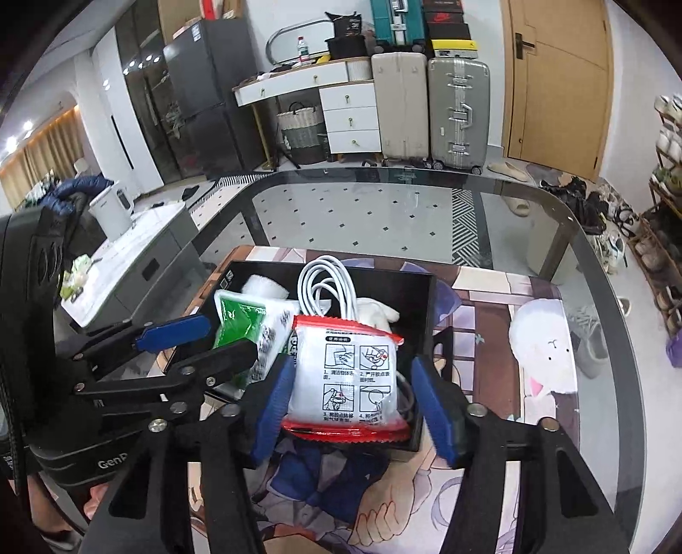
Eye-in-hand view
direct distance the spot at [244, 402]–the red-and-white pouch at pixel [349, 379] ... 2.1in.
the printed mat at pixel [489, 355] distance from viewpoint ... 8.1in.
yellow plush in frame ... N.
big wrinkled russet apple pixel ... Not in view.
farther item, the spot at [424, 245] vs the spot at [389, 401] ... The spot at [424, 245].
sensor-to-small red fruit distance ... No small red fruit in view.
